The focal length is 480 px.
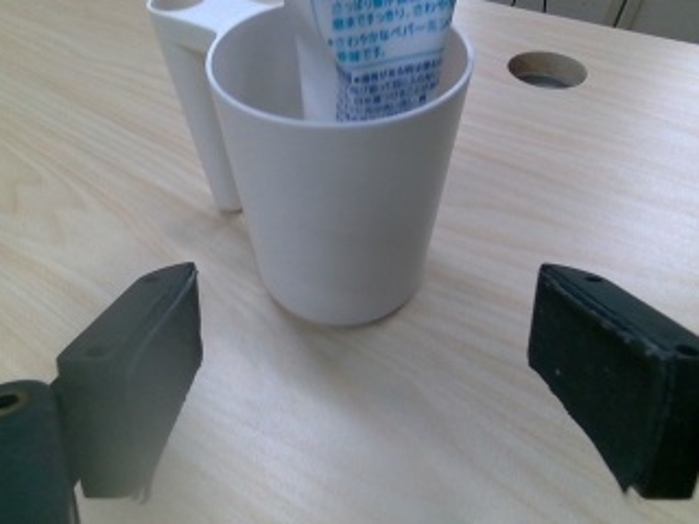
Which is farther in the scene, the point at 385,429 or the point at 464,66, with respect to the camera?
the point at 385,429

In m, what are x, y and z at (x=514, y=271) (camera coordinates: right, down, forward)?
(0.071, 0.004, 0.209)

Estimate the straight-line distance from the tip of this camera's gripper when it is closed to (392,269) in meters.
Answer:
0.054

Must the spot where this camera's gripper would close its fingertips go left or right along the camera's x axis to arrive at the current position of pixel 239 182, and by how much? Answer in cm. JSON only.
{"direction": "left", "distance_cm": 3.8}

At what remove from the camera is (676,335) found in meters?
0.071

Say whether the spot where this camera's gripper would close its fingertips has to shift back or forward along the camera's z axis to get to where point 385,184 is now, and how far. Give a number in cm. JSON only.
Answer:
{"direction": "forward", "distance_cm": 1.8}

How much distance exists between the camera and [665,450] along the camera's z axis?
6.9 centimetres

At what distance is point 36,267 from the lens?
210mm

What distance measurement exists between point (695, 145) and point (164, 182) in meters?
0.289

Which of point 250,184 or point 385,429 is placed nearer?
point 250,184

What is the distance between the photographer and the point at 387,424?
16.5 cm

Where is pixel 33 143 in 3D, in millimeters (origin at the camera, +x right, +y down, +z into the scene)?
(-189, -71, 273)

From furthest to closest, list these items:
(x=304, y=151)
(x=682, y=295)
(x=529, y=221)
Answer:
(x=529, y=221)
(x=682, y=295)
(x=304, y=151)

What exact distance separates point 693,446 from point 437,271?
142 mm

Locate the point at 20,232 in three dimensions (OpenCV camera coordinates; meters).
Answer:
(-0.162, -0.015, 0.225)

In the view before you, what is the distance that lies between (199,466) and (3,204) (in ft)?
0.604

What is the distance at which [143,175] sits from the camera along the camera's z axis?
0.826 feet

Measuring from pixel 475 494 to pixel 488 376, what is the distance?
42 mm

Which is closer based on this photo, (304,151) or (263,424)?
(304,151)

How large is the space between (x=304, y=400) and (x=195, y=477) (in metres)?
0.044

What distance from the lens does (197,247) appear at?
0.218 meters

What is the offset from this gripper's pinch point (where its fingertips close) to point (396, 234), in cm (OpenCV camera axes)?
(1.2, -1.5, 3.9)

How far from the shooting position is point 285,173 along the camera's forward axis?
0.129 m

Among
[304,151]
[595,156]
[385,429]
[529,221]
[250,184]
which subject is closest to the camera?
[304,151]

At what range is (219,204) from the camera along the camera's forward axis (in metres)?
0.229

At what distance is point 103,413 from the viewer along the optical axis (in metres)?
0.064

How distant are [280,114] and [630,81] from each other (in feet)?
0.841
